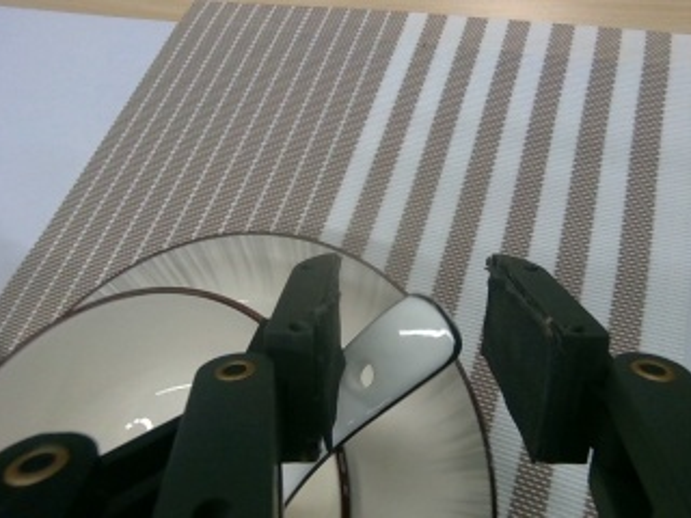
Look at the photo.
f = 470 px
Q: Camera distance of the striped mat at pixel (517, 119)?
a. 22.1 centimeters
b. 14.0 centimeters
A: a. 22.1 centimeters
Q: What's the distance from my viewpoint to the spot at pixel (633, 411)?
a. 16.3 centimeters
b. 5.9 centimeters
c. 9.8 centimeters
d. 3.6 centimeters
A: b. 5.9 centimeters
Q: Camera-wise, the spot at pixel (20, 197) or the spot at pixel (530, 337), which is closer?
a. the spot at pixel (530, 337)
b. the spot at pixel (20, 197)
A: a. the spot at pixel (530, 337)
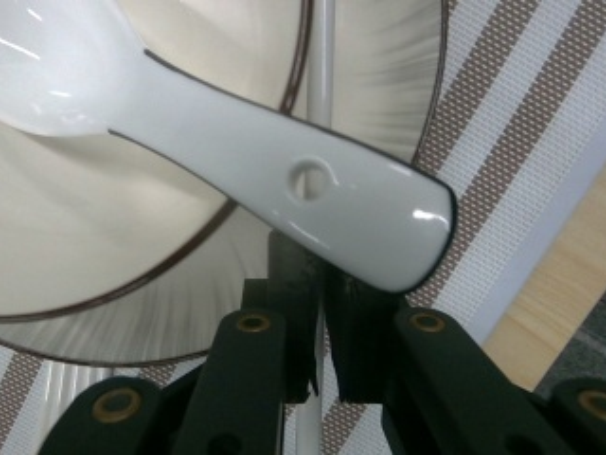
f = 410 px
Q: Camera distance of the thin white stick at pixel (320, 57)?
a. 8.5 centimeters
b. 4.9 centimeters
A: a. 8.5 centimeters
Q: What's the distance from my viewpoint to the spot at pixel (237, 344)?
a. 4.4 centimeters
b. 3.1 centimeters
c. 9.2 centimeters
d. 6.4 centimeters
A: d. 6.4 centimeters
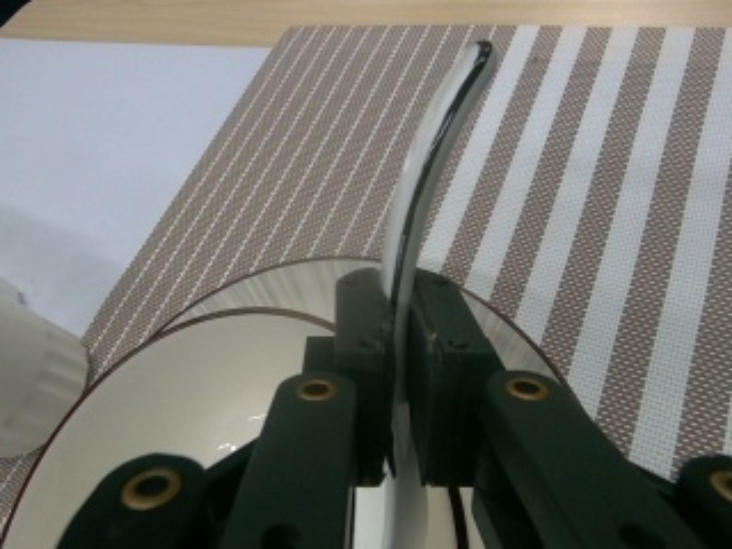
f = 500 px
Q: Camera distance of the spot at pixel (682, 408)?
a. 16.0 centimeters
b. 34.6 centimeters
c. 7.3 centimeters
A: a. 16.0 centimeters
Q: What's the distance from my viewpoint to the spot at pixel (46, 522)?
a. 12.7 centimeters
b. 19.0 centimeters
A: a. 12.7 centimeters
